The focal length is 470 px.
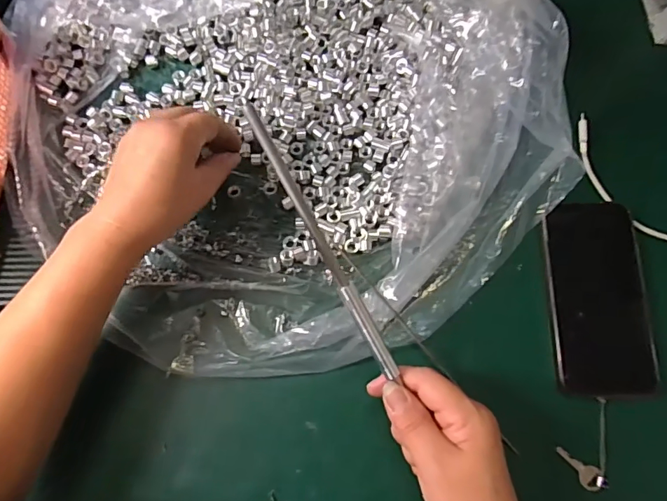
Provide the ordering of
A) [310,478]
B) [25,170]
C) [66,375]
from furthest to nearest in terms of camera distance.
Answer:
1. [25,170]
2. [310,478]
3. [66,375]

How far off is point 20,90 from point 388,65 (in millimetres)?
331

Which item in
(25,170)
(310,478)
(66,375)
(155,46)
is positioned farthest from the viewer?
(155,46)

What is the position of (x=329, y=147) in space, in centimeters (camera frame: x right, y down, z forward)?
(-0.4, -9.4, 42.3)

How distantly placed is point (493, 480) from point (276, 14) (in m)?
0.43

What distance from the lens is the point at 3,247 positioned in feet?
1.31

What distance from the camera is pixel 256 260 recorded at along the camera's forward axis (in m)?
0.40

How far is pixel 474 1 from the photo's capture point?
1.338 feet

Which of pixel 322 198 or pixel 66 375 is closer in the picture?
pixel 66 375

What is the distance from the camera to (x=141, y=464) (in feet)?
1.16

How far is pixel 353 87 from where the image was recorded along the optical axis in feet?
1.41

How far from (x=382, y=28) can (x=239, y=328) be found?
1.020ft

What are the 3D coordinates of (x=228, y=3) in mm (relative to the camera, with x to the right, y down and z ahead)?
(-102, -239, 448)

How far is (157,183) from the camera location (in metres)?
0.32

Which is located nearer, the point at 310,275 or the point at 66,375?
the point at 66,375

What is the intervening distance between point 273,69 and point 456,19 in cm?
17.0

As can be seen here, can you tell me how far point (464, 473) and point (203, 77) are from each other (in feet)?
1.29

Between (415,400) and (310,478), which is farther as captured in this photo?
(310,478)

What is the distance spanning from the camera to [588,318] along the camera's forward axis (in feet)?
1.25

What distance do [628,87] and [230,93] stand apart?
37.5 centimetres

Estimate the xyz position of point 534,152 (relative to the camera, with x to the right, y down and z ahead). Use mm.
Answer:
(171, -84, 400)

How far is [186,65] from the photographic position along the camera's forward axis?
0.45 m

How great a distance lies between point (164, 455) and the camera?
14.06 inches
